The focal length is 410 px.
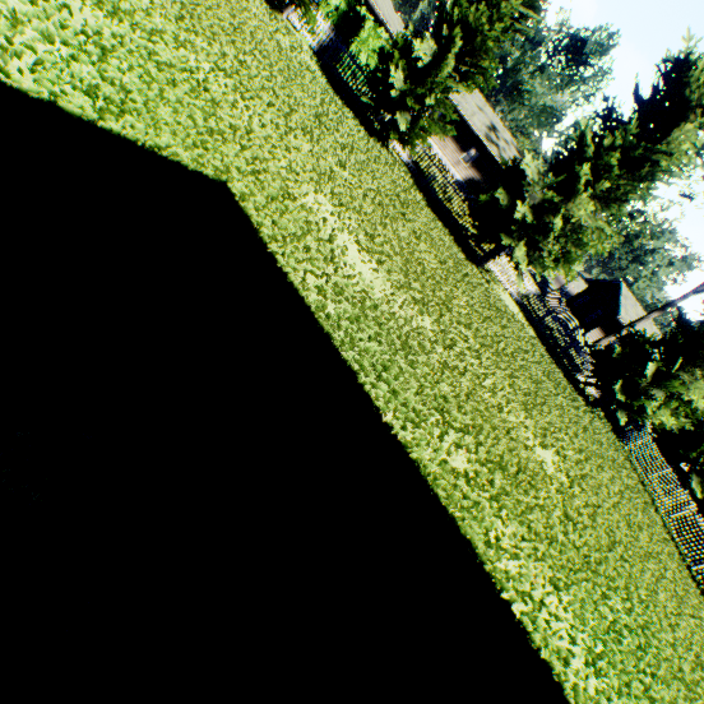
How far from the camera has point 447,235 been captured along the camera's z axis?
17.7 metres

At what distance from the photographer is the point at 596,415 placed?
2121 centimetres

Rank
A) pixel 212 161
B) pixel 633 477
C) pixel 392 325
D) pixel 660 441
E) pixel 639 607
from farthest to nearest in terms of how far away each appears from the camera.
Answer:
pixel 660 441 > pixel 633 477 > pixel 639 607 > pixel 392 325 > pixel 212 161

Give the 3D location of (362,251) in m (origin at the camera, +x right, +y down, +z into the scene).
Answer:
(0.20, -2.02, 8.28)

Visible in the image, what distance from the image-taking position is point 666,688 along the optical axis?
7070mm

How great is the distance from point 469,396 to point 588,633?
4.02 m

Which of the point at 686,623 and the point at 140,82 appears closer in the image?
the point at 140,82

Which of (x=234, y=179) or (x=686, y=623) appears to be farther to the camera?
(x=686, y=623)

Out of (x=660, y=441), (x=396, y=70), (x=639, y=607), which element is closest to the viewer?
(x=639, y=607)

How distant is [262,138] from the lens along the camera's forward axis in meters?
7.55

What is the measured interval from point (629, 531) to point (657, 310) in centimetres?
2686

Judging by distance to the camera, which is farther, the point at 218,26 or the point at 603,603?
the point at 218,26

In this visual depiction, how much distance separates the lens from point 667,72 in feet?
49.1

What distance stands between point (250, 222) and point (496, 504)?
5.46 m

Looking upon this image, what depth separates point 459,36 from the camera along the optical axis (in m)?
15.1

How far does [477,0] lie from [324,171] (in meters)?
11.2

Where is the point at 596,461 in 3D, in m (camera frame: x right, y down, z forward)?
(8.25, 3.70, 14.02)

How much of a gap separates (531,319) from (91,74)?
22.5 meters

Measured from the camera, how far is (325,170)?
31.3ft

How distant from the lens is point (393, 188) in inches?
557

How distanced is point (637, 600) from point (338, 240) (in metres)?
9.65

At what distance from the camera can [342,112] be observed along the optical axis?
15682mm

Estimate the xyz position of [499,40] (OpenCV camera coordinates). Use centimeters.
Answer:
(538, -1145, 1529)
